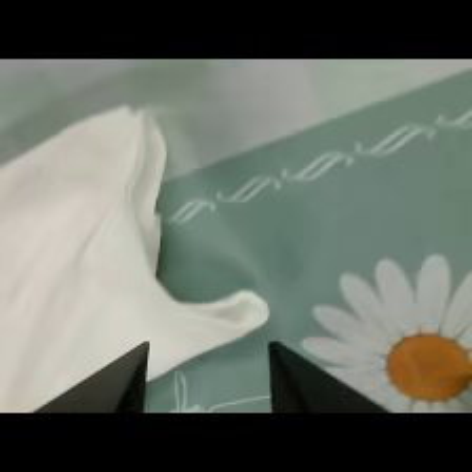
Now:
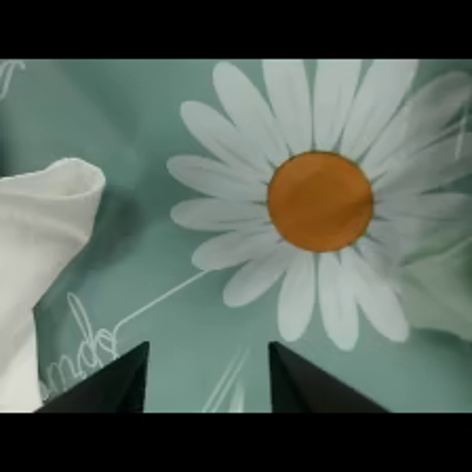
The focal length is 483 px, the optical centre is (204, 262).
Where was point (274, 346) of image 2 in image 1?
on the gripper
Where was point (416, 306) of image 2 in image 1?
out of view
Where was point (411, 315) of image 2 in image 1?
out of view
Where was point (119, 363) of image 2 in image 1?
on the gripper
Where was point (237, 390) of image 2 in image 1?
out of view
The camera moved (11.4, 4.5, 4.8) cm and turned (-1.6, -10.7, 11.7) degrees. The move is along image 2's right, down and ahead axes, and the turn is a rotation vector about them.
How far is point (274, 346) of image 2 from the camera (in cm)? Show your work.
In image 1: it moves with the camera, so can't triangulate
Estimated depth ≈ 19.0 cm
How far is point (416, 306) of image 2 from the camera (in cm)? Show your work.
In image 1: out of view, so can't triangulate
Estimated depth ≈ 19.2 cm
